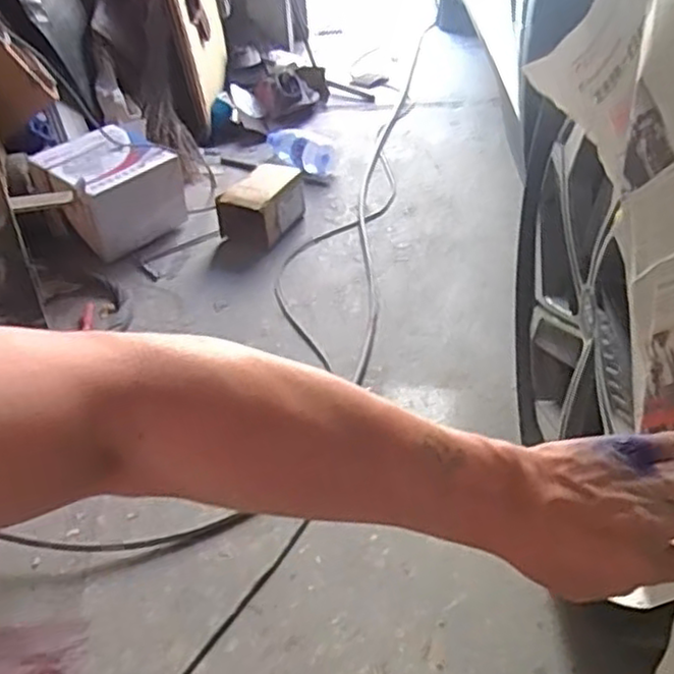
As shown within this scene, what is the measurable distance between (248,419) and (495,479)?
0.147m

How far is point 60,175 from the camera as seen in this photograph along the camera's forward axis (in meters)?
1.527

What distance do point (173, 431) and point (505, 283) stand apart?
1.253 meters

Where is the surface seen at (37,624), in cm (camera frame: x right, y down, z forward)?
(-38.0, 36.3, 97.4)

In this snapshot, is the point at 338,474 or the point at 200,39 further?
the point at 200,39

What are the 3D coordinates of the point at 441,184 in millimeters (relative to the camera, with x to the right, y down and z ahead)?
(275, -400, 1838)

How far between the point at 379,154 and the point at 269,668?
4.620 ft

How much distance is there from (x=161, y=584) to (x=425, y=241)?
3.086ft

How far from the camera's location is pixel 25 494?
0.304m

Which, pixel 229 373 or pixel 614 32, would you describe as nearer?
pixel 229 373

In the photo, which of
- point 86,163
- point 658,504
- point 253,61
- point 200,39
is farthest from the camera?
point 253,61

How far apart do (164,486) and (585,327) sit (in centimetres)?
64.8

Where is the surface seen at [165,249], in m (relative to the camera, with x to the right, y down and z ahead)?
(-0.391, -0.206, 1.672)

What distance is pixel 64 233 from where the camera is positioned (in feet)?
5.044

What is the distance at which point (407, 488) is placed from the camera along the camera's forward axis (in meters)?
0.378

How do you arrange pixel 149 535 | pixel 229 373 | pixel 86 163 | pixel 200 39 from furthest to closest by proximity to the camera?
pixel 200 39 → pixel 86 163 → pixel 149 535 → pixel 229 373

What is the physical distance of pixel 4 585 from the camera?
1.017 m

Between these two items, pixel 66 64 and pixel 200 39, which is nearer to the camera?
pixel 66 64

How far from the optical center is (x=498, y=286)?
4.885 ft

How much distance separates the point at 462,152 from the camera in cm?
198.9

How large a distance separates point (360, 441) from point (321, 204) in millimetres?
1449

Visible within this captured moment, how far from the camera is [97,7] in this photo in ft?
5.796

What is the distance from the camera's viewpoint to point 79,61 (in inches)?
68.02
